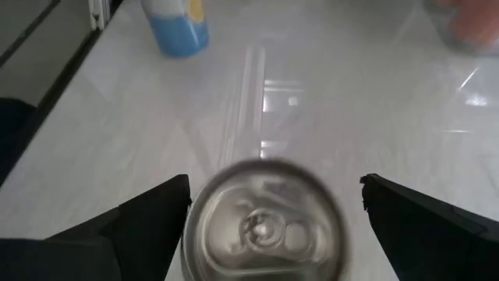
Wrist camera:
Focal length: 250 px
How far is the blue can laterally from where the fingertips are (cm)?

Left: 10.0 cm

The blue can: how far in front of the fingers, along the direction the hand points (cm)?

21.4 cm

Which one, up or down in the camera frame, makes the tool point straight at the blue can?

Up

